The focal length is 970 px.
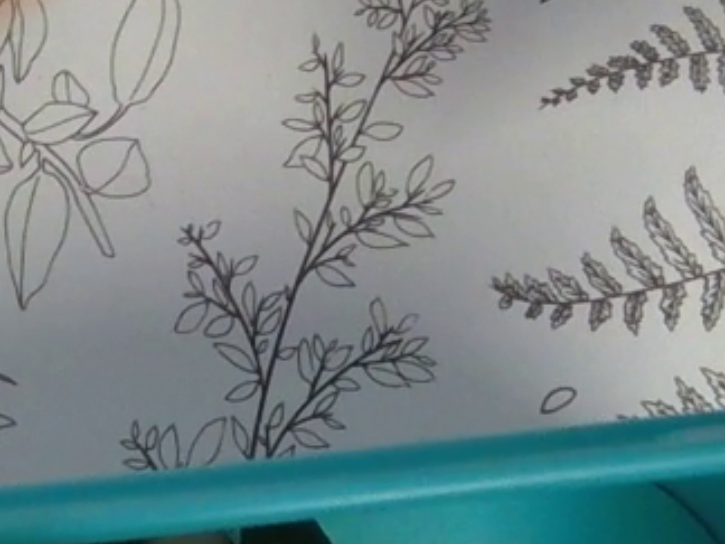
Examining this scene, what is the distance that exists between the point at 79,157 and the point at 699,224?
8.3 cm

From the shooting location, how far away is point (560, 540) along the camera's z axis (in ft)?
0.397

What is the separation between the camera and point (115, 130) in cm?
12.3

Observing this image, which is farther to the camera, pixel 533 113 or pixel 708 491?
pixel 533 113

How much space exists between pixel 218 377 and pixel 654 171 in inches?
2.61

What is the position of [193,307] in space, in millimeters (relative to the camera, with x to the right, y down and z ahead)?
(-21, 4, 120)

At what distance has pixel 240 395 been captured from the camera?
119 millimetres

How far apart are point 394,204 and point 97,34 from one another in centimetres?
4.6

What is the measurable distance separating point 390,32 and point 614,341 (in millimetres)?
50

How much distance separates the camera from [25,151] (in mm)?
120

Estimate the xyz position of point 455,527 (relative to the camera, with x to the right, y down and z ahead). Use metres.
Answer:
(0.010, 0.029, 0.117)

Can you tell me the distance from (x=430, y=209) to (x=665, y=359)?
0.035m

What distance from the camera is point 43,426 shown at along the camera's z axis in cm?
11.2

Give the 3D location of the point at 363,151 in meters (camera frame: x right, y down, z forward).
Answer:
(0.000, -0.016, 0.131)

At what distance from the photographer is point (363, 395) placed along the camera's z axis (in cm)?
12.3

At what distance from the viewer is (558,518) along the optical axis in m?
0.121

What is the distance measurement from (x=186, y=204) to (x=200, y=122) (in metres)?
0.012

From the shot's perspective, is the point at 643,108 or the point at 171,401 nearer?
the point at 171,401

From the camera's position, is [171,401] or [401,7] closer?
[171,401]

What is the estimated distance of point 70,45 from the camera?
0.125 meters

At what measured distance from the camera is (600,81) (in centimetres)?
14.3
